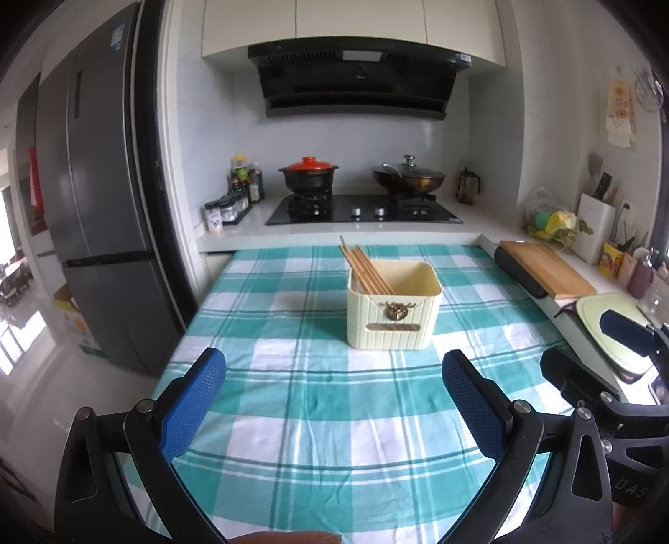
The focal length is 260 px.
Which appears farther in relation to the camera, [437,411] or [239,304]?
[239,304]

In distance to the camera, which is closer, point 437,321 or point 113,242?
point 437,321

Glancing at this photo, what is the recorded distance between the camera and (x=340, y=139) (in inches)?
47.03

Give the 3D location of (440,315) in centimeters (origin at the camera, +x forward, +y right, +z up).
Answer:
(54.5, 24.5, -8.8)

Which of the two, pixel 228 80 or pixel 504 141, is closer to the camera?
pixel 504 141

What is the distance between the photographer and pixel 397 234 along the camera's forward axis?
2.726 feet

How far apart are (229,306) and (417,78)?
1192 mm

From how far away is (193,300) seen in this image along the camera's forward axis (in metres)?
0.883

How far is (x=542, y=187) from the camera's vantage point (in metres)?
0.767

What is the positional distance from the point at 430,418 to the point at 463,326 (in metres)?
0.248

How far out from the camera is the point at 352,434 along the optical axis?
0.324m

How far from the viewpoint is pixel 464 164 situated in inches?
48.23

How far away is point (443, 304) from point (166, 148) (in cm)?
90.5

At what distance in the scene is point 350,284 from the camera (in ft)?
1.459

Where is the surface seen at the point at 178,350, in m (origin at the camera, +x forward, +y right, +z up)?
(0.459, -0.324, -0.154)

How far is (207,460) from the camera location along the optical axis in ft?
0.887

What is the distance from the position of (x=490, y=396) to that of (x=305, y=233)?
0.803m

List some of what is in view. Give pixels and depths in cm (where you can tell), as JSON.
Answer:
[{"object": "wooden board", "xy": [548, 268], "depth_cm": 55.3}, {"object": "red-lidded pot", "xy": [310, 176], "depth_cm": 96.4}, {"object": "knife block", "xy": [594, 226]}, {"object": "wok", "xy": [408, 178], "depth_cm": 90.3}, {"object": "green checked tablecloth", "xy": [318, 402], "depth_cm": 37.4}, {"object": "cream ribbed utensil box", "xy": [393, 310], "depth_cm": 41.4}]
